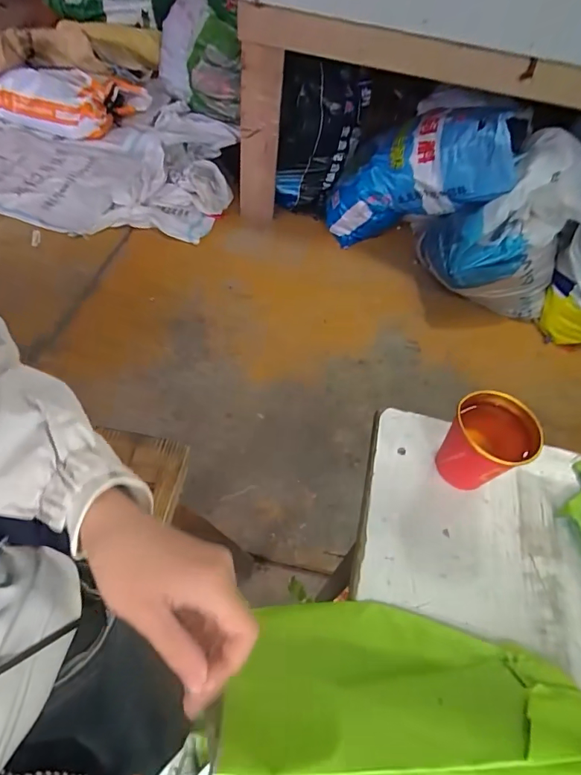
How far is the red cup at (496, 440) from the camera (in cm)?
41.9
